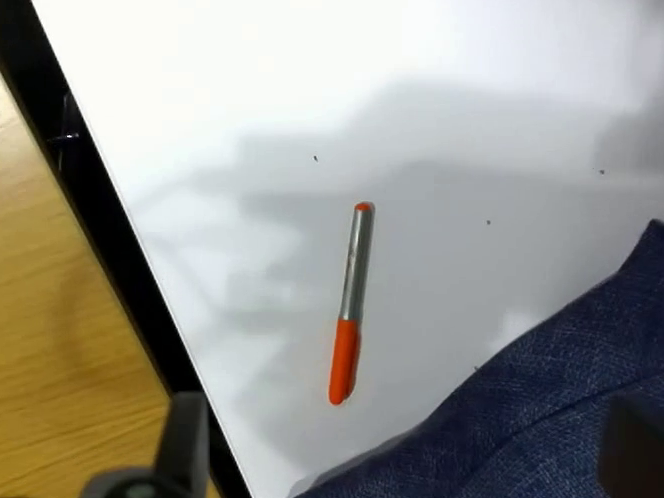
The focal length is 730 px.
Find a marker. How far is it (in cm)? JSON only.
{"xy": [362, 219], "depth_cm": 46.3}
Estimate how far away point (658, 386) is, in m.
0.442
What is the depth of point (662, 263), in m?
0.436
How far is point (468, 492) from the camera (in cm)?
47.2
